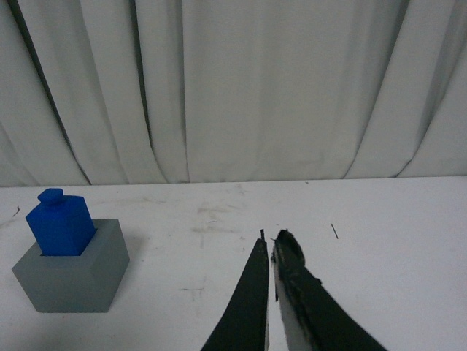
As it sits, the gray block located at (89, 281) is 8 cm tall.
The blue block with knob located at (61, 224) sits 31 cm from the camera.
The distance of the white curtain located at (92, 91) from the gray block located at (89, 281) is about 32 cm.
